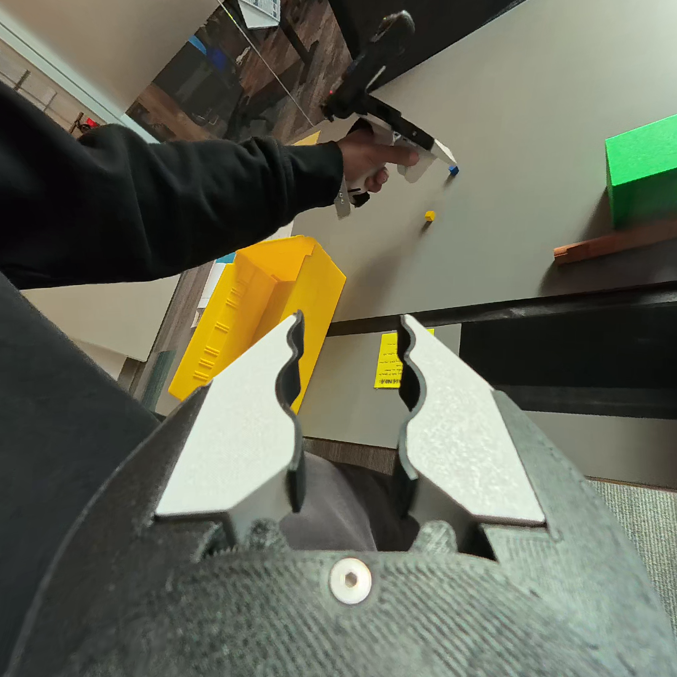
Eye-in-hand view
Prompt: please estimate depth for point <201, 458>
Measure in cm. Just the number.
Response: 7.3

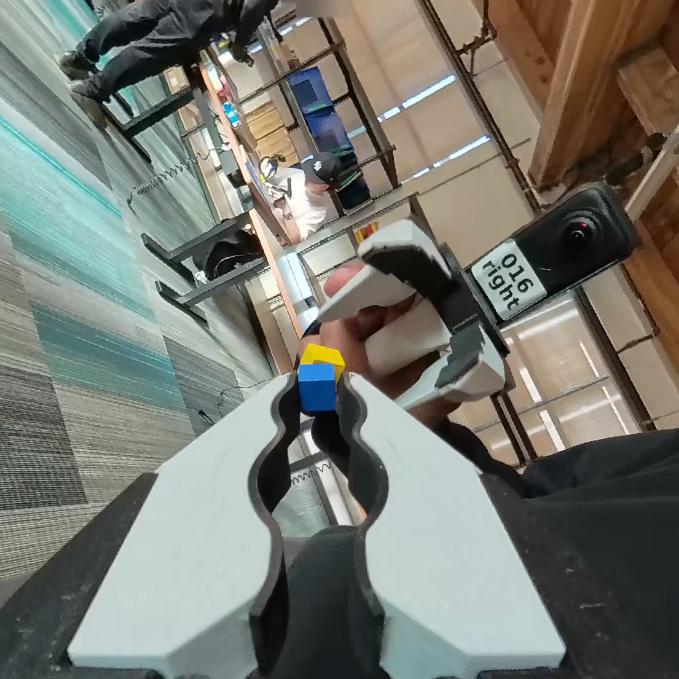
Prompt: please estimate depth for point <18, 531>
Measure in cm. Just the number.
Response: 122.2

